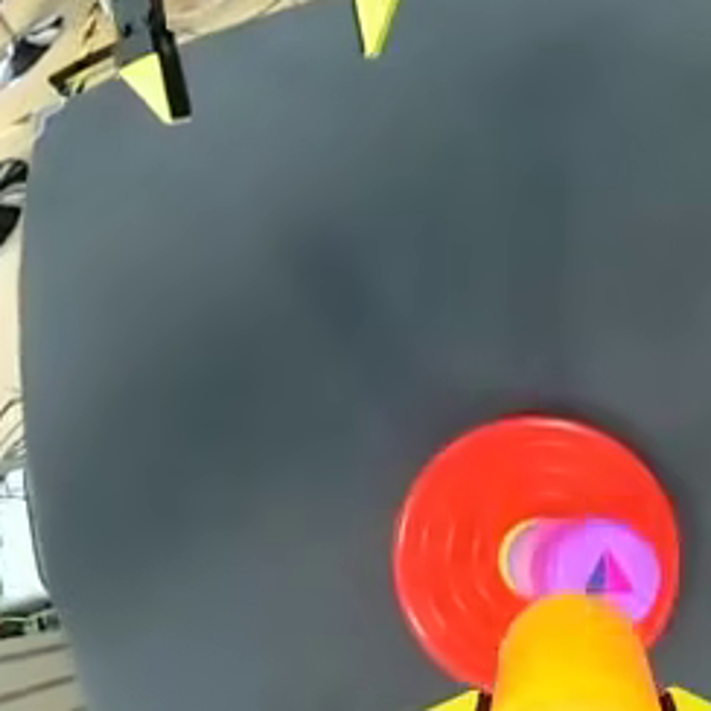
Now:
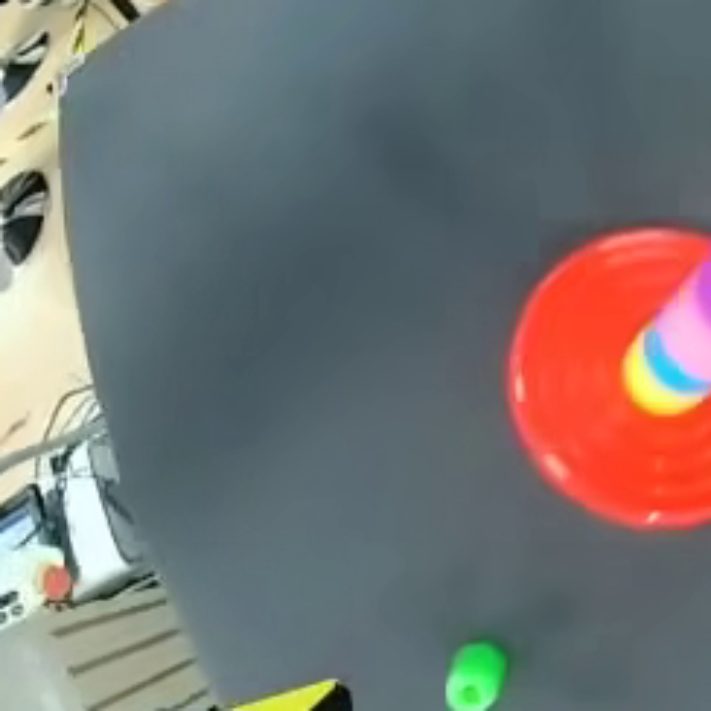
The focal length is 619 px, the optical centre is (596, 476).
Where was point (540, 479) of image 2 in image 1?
[408, 633]
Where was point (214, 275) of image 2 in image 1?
[142, 375]
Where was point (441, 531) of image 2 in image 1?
[319, 667]
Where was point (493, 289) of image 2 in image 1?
[392, 446]
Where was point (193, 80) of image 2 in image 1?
[154, 154]
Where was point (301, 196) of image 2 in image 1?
[229, 313]
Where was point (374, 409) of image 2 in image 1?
[270, 543]
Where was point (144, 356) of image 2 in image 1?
[72, 440]
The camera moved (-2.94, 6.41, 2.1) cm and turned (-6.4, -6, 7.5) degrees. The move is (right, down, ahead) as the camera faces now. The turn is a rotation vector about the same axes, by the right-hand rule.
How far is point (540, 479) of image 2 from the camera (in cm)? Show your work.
Match in image 1: (408, 633)
Lens distortion: too large to triangulate
Depth ≈ 34.6 cm
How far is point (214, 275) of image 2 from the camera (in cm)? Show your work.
Match in image 1: (142, 375)
Lens distortion: too large to triangulate
Depth ≈ 33.4 cm
